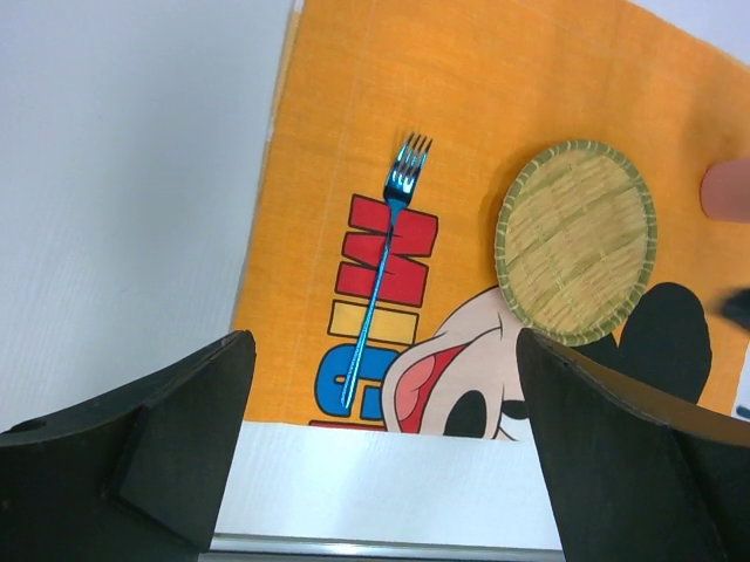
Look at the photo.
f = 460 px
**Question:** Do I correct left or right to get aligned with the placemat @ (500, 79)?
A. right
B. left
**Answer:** A

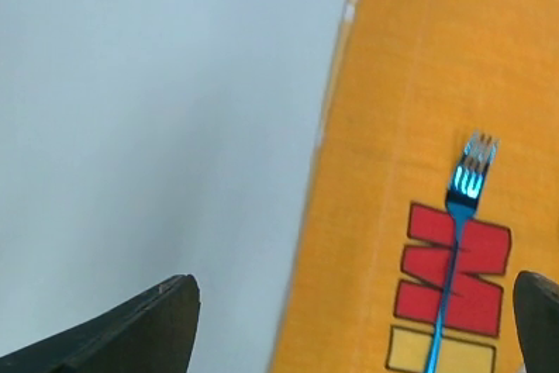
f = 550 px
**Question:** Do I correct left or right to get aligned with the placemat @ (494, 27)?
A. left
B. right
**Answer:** B

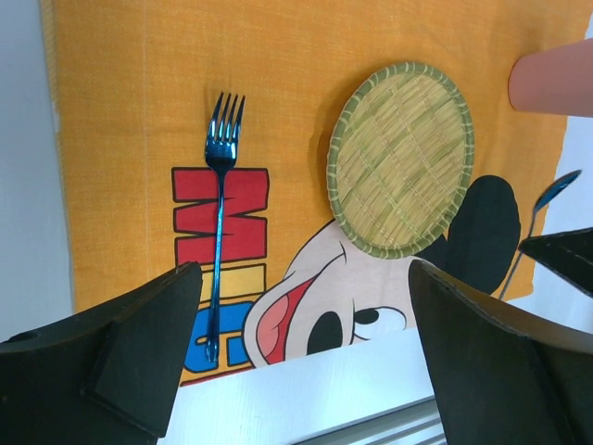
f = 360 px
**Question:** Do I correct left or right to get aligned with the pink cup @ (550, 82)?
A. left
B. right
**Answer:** B

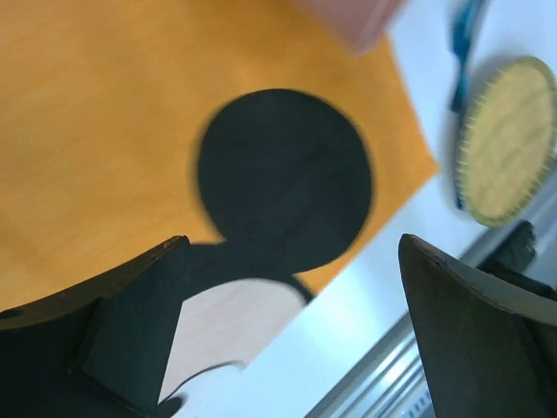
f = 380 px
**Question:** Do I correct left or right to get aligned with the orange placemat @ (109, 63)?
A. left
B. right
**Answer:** A

